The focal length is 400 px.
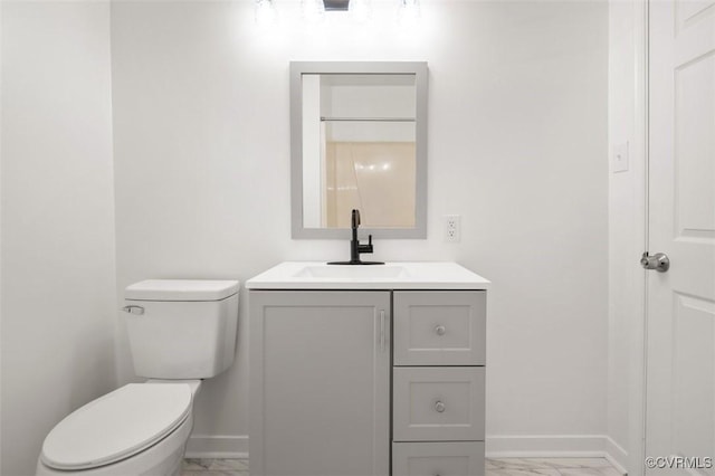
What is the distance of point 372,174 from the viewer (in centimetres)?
180

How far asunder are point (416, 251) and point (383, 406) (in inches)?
28.9

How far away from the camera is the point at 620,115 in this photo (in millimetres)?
1719

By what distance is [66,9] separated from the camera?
1.57 m

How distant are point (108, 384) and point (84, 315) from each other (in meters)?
0.39

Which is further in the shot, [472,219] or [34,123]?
[472,219]

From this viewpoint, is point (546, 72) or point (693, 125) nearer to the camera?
point (693, 125)

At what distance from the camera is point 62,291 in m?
1.56

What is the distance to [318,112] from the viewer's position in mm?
1805

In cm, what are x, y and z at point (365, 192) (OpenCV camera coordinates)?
(4, -20, 181)

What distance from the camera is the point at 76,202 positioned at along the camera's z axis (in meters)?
1.63

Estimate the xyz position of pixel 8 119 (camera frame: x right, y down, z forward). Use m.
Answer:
(-1.15, -0.39, 1.34)

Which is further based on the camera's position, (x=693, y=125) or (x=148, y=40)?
(x=148, y=40)

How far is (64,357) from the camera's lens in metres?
1.58

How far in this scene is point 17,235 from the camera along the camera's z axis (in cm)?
137

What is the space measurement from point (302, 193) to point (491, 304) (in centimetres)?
99

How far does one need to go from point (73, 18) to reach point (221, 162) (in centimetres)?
77

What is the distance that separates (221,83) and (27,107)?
715 millimetres

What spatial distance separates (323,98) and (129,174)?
94 cm

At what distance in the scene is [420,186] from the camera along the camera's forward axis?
180 centimetres

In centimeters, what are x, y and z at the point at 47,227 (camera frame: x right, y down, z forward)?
(-114, -4, 149)
